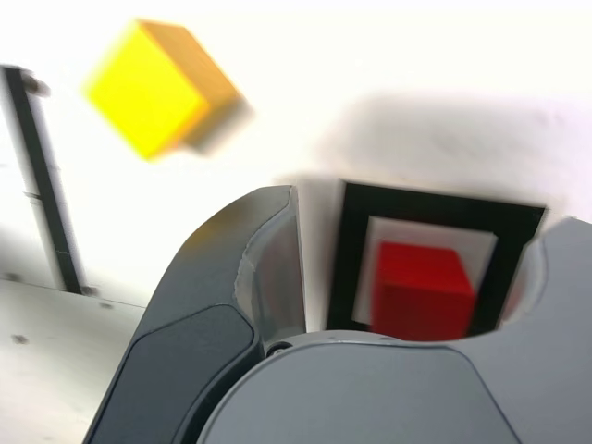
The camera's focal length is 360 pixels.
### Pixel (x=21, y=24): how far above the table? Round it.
0cm

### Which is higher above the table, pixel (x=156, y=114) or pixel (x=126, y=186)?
pixel (x=156, y=114)

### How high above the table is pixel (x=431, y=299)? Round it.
4cm

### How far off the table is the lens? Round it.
18cm

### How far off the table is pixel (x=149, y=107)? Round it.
4cm

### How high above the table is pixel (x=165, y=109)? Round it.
4cm

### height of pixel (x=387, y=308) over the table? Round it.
4cm

